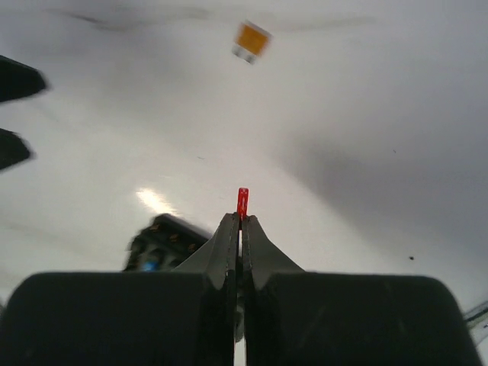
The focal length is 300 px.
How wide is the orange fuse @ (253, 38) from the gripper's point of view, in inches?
I'd put it at 0.8 in.
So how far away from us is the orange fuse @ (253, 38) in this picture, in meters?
About 0.189 m.
